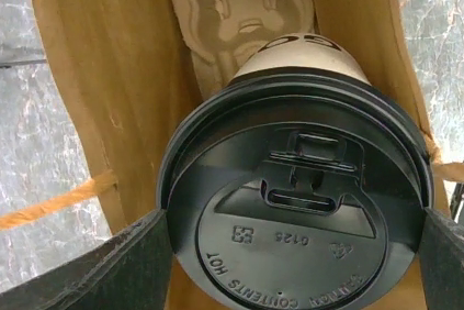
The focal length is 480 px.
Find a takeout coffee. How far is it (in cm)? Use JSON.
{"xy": [295, 178], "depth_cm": 13.3}
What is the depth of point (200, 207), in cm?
13.8
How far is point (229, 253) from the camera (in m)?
0.147
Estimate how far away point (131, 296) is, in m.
0.104
